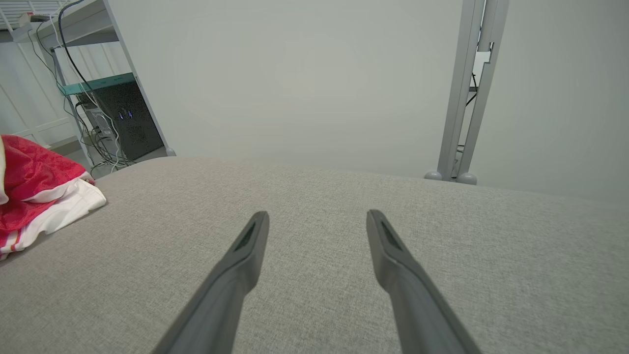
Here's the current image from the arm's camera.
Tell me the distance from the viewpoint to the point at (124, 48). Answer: ~78.0 centimetres
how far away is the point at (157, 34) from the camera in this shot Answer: ~70.1 centimetres
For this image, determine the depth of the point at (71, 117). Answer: ~143.1 centimetres
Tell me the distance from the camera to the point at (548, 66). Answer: ~39.7 centimetres
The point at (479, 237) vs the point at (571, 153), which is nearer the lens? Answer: the point at (479, 237)
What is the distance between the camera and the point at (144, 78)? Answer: ~82.2 centimetres
